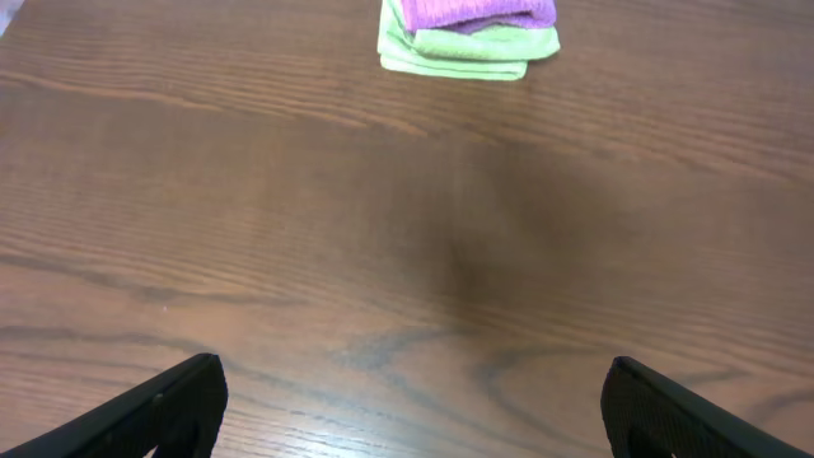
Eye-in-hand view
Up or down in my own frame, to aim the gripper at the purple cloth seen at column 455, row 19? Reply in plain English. In gripper coordinates, the vertical direction toward the purple cloth seen at column 455, row 19 is up.
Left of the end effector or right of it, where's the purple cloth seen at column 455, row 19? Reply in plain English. With respect to the fingers, the purple cloth seen at column 455, row 19 is located on the right.
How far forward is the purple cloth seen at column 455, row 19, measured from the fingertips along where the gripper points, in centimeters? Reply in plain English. The purple cloth seen at column 455, row 19 lies ahead of the gripper tips, along the gripper axis, by 34.8 centimeters.
